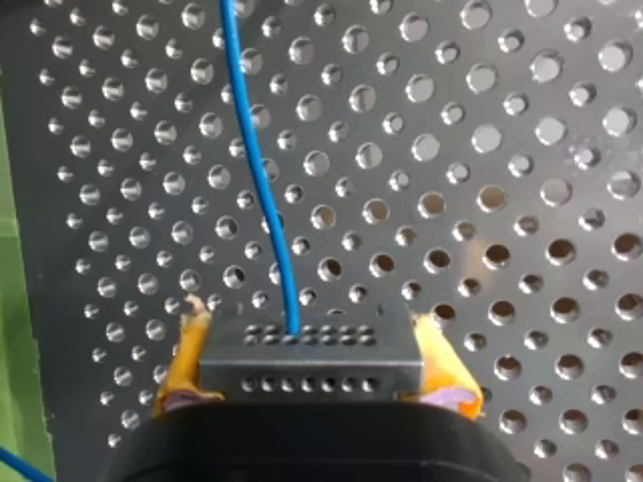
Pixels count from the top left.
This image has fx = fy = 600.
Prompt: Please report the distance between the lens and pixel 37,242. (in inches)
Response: around 10.4 in

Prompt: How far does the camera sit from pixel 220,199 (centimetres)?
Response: around 23.7 cm

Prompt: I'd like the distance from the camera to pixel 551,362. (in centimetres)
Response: around 21.3 cm

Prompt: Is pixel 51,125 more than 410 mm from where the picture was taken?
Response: no

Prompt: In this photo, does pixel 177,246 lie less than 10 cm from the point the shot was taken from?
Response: no

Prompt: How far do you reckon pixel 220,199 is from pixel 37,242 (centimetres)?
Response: around 9.1 cm

